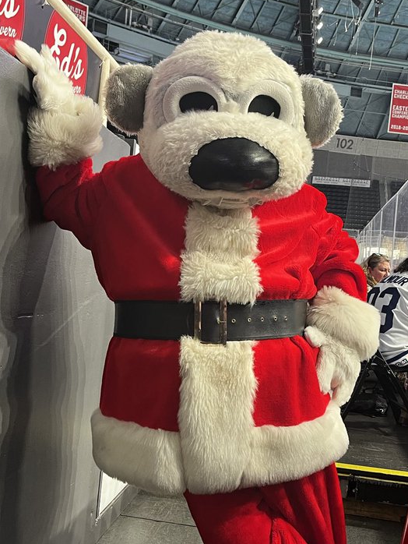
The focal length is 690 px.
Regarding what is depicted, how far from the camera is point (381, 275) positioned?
6056 millimetres

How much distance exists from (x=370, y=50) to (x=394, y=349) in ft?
70.6

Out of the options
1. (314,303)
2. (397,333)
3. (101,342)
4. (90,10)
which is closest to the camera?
(314,303)

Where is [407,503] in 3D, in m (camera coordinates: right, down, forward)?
(0.91, 1.03, 3.03)

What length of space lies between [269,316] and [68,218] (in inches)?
20.8

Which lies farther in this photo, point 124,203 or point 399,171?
point 399,171

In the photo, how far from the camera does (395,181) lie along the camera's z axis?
2413 centimetres

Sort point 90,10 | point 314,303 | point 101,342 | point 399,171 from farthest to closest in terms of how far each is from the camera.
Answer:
point 399,171, point 90,10, point 101,342, point 314,303

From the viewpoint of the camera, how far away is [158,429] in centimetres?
143

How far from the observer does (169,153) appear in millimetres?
1433

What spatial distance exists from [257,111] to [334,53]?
23.8m

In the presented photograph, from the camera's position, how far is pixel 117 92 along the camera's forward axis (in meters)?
1.70

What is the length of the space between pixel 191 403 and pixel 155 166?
50 cm

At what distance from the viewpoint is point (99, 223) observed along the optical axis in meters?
1.57

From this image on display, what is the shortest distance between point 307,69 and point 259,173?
17.5m

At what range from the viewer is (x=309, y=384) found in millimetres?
1535

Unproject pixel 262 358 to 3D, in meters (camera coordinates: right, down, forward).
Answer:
(0.12, 0.19, 1.47)

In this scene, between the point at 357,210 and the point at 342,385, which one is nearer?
the point at 342,385

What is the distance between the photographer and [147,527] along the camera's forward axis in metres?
2.72

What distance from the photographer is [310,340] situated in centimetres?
161

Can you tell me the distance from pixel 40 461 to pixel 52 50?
5.22 feet

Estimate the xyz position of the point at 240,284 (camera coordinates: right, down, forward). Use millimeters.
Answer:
(78, 26, 1448)

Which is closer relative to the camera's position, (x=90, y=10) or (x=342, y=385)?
(x=342, y=385)
